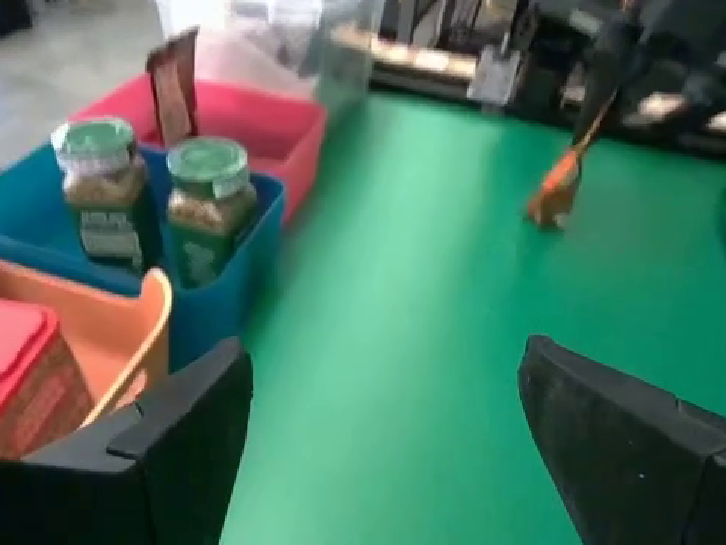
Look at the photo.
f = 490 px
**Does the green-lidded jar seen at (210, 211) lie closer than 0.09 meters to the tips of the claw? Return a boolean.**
False

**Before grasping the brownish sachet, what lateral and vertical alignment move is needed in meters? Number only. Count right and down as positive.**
(-0.138, -0.086)

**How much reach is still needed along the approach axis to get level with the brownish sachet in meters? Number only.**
0.306

